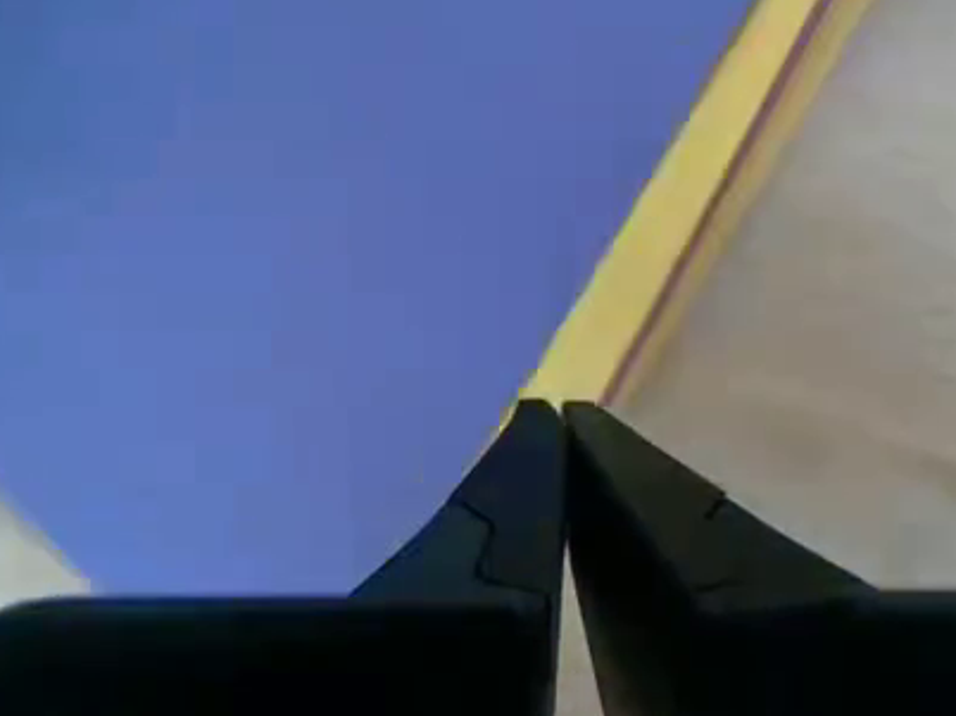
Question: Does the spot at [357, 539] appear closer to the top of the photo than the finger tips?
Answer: No.

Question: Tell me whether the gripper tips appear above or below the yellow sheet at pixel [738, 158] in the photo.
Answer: Below.

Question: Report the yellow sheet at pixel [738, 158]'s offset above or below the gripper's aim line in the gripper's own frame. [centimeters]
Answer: Up: 3.4 cm.

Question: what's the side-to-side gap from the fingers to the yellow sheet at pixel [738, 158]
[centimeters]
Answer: Right: 2.8 cm.

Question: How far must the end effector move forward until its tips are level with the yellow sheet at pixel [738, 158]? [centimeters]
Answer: 3.0 cm.

